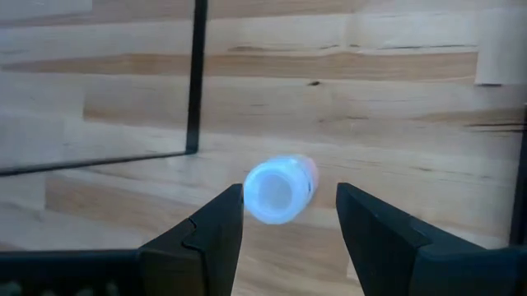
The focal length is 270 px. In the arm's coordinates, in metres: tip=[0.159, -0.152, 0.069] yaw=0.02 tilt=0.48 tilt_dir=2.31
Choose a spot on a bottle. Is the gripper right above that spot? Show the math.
Bottle: at (278, 189)
Going straight down, the gripper lands at: (305, 186)
Error right in the image ≈ -0.013 m
Error up in the image ≈ -0.002 m
Image right, in the arm's axes = (cos(yaw), sin(yaw)) = (cos(0.02), sin(0.02)) = (1.000, 0.020)
Image up, in the arm's axes = (-sin(yaw), cos(yaw)) = (-0.020, 1.000)
Move = error right · image right + error up · image up = -0.013 · (1.000, 0.020) + (-0.002) · (-0.020, 1.000) = (-0.013, -0.002) m
Goal = tip + move = (0.159, -0.152) + (-0.013, -0.002) = (0.146, -0.154) m
Length of the move = √((-0.013)² + (-0.002)²) = 0.013 m
Lined up (within 0.02 m)? 0.013 < 0.02, so yes
